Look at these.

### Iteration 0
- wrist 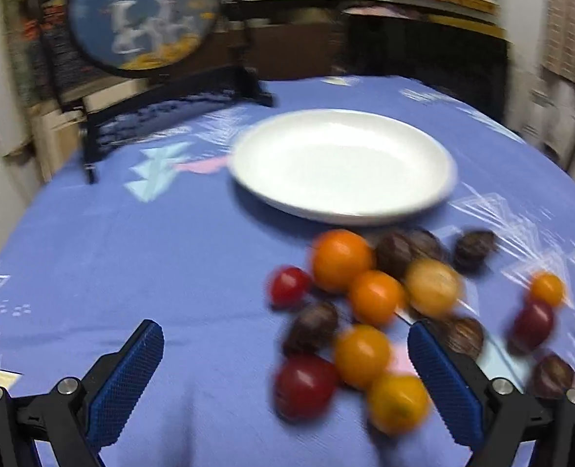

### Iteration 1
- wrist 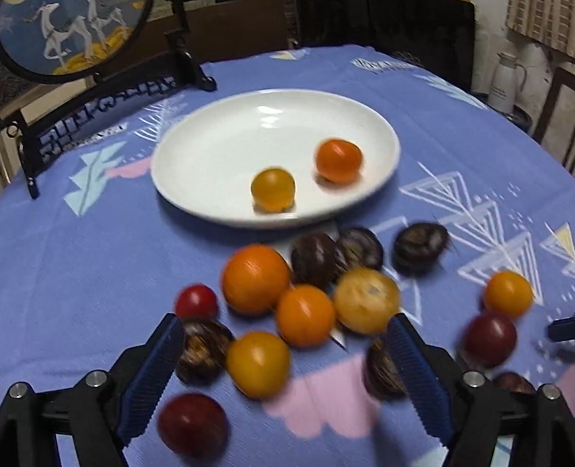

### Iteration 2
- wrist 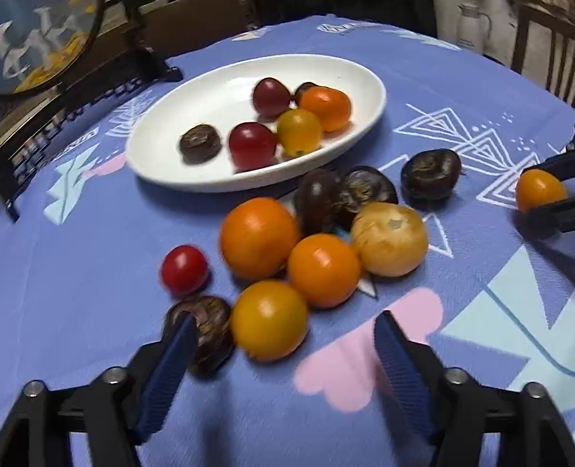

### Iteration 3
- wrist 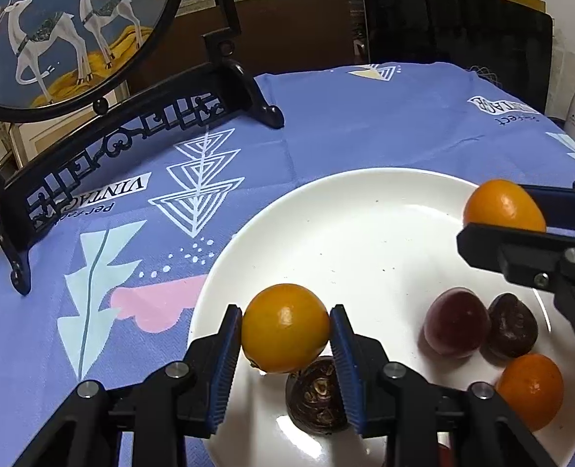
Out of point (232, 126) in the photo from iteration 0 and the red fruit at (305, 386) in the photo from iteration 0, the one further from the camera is point (232, 126) in the photo from iteration 0.
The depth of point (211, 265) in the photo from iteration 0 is 252 mm.

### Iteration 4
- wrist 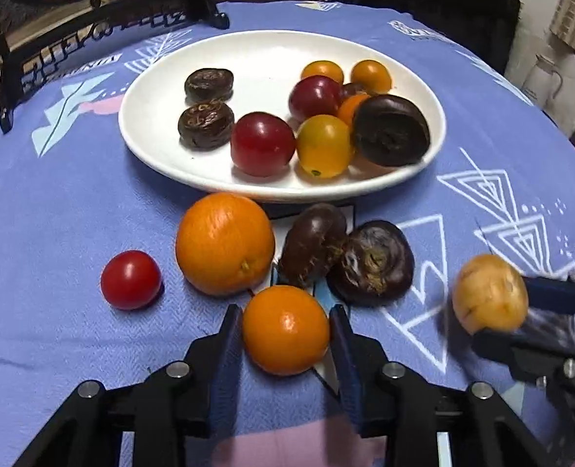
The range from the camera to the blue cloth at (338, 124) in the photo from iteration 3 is 352 mm.

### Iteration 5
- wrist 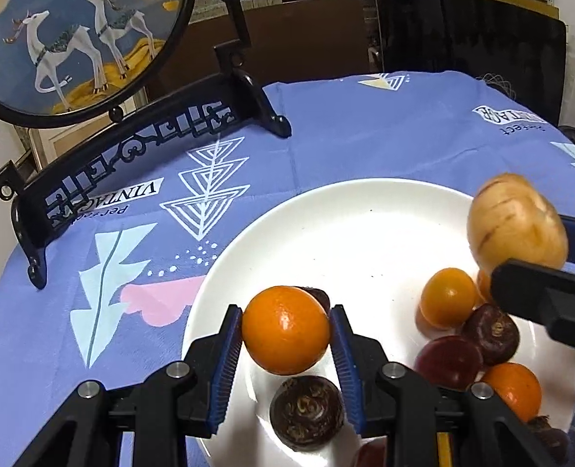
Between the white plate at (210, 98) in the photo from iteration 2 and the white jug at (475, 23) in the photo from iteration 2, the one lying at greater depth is the white jug.
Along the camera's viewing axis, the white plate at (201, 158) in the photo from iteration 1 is 325 mm out.
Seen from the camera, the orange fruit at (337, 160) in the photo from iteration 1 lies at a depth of 252 mm.
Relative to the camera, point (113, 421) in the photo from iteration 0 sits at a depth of 61 mm.
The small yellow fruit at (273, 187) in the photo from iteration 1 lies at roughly 236 mm from the camera.
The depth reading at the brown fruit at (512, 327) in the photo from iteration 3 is 132 mm.
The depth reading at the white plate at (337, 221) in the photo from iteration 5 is 236 mm.
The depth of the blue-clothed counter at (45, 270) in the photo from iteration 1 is 239 mm.
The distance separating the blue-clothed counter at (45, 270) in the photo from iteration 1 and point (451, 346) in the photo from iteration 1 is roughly 373 mm.
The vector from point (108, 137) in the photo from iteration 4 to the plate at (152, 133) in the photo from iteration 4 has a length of 66 mm.
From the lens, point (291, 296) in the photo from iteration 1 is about 174 mm away.
